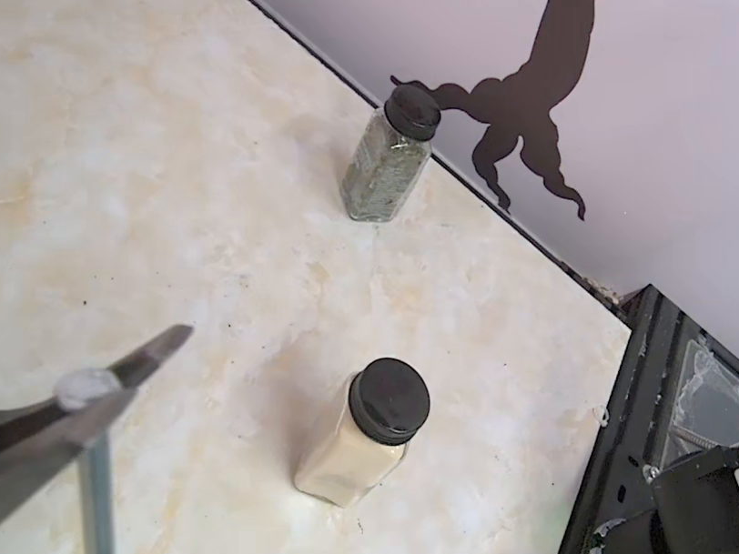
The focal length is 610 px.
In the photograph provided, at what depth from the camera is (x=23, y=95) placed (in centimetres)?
47.2

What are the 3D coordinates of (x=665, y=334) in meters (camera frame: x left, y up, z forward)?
(-0.314, -0.058, 0.622)

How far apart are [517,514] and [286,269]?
0.24m

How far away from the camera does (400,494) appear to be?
40.5cm

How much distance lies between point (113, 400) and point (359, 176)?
1.465 ft

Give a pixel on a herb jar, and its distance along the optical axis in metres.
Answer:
[389, 159], 0.483 metres

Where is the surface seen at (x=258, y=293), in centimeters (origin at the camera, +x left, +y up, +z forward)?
(7.9, -1.3, 45.3)

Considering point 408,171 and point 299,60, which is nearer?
point 408,171

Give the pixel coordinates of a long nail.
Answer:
(97, 542)

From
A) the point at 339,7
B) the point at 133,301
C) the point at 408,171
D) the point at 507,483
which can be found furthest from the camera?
the point at 339,7

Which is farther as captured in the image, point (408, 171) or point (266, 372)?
point (408, 171)

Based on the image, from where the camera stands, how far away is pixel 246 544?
0.35m

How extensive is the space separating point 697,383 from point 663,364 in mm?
40

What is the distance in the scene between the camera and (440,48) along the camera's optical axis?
0.65m

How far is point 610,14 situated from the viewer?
55.0 centimetres

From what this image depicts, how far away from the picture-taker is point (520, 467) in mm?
456

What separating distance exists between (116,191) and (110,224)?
29 mm

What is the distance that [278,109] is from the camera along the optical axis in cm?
57.6

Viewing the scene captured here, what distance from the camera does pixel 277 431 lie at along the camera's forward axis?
0.40 meters
